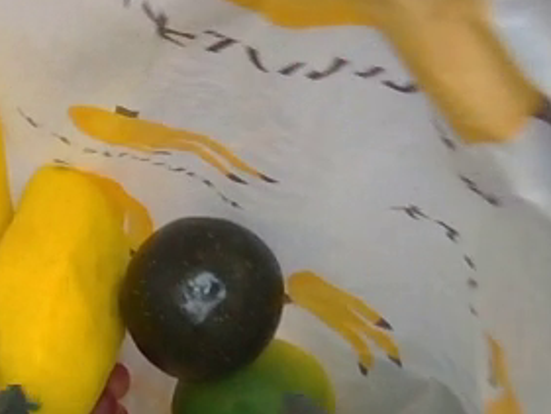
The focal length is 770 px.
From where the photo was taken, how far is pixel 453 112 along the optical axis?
0.322ft

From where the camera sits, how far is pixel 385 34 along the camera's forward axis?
0.095 m

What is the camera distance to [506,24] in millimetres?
90

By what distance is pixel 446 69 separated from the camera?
0.094 meters

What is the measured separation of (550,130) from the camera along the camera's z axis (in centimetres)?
9.7
